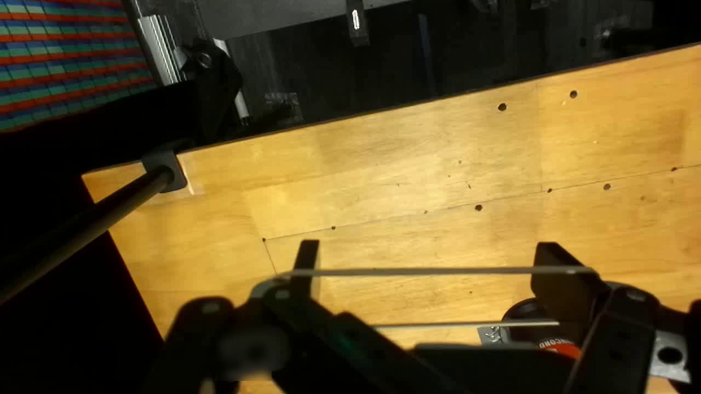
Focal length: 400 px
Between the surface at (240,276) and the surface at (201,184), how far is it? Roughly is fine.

My estimate is 158 mm.

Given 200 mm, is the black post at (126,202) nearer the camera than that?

nope

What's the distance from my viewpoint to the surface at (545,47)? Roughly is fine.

It's about 1336 mm away.

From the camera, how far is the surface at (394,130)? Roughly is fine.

The surface at (394,130) sits about 514 mm away.

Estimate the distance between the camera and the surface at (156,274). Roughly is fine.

Looks like 642 mm.

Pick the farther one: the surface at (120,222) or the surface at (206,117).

The surface at (206,117), it's more distant.

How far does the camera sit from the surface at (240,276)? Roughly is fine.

I'd say 627 mm.

